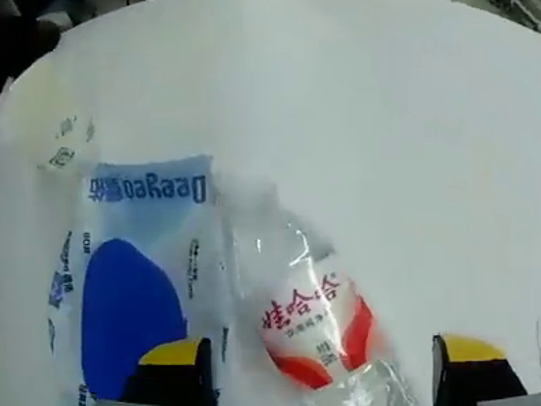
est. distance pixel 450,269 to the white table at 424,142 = 10 centimetres
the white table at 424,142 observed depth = 19 centimetres
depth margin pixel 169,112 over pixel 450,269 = 5 centimetres
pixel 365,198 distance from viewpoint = 18 centimetres
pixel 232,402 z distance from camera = 13 centimetres
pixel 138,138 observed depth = 20 centimetres
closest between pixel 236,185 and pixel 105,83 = pixel 236,185
